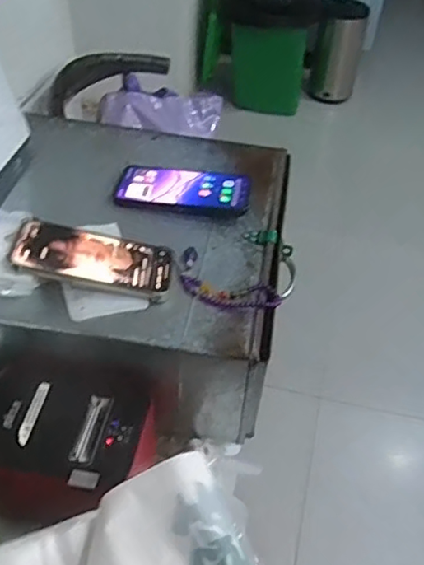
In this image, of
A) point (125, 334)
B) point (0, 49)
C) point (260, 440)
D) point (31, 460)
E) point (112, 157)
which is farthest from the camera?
point (260, 440)

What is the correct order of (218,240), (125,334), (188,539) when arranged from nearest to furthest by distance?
(188,539)
(125,334)
(218,240)

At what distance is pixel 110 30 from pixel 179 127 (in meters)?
0.930

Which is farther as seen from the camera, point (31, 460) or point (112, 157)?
point (112, 157)

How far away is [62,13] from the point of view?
145.3 centimetres

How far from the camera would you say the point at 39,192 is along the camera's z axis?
797 mm

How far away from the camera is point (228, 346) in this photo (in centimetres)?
56.3

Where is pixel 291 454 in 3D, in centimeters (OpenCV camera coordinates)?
(21.0, 45.7, 151.5)

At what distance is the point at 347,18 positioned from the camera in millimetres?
2657

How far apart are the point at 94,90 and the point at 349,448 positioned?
1.162m

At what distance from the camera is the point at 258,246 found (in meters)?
0.681

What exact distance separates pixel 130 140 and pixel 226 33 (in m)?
1.947

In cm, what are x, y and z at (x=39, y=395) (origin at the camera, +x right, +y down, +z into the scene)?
(-16.7, 11.1, 56.8)

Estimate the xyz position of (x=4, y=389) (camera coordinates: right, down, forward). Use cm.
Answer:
(-20.2, 10.5, 57.1)

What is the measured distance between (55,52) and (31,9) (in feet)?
0.334

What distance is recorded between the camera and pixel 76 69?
4.814ft

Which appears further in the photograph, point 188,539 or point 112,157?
point 112,157

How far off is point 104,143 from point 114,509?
55.6 centimetres

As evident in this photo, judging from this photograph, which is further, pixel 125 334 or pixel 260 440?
pixel 260 440

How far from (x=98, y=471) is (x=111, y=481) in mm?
15

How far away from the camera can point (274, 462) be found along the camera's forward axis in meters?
1.521

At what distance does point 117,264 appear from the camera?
23.98 inches

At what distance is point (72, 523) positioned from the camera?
1.249 feet
